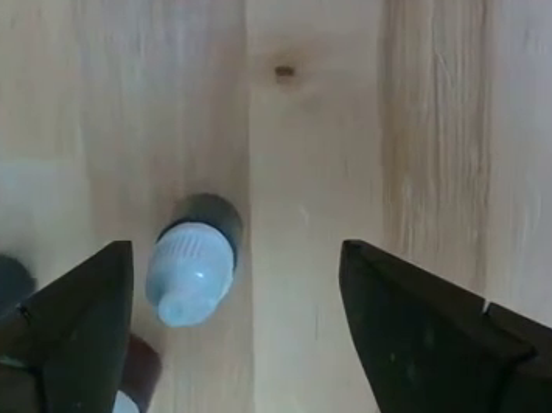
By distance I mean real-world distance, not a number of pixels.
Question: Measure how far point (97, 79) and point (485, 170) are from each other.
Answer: around 0.10 m

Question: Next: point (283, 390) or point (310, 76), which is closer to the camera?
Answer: point (310, 76)

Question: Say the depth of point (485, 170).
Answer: around 0.13 m

